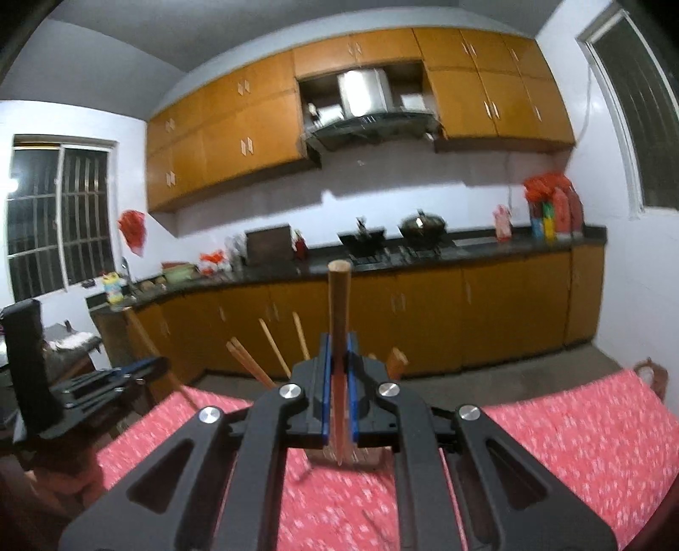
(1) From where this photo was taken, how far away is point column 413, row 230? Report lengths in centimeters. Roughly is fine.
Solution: 157
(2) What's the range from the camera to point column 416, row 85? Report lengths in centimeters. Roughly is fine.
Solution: 162
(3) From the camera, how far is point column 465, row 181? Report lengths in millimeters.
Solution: 1722
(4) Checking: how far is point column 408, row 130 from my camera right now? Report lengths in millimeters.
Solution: 1554
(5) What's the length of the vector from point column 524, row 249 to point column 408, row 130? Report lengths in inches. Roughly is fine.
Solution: 43
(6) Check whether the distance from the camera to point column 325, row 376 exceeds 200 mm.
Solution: No.
